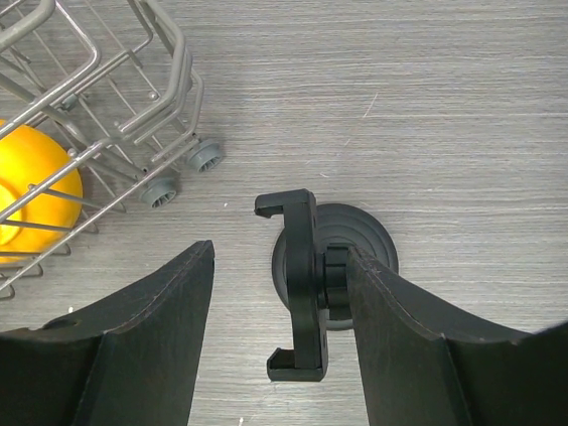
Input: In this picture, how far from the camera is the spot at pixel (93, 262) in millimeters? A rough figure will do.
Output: 367 mm.
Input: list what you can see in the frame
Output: A metal wire rack, a yellow-orange round item, a black stand with a round base, two dark gripper fingers and a grey wood-grain surface.
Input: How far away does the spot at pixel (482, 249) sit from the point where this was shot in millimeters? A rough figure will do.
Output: 355 mm.
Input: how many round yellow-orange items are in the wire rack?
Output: There is one in view.
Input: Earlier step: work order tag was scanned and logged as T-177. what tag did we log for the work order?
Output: T-177
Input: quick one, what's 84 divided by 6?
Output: 84 divided by 6 is 14.
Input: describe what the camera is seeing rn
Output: A gripper's two dark fingers are open around a black stand on a grey wood-grain surface, with a wire rack holding something yellow-orange at the upper left.
